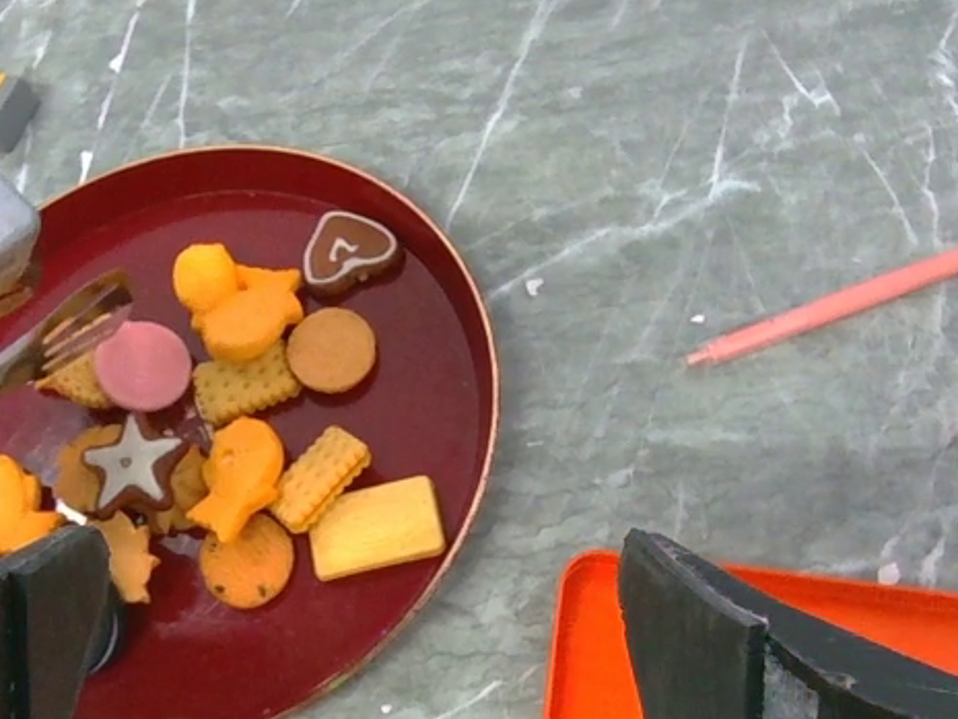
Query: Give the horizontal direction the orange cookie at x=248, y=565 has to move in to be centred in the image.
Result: right
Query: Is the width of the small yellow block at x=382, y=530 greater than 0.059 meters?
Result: No
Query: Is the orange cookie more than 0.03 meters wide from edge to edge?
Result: Yes
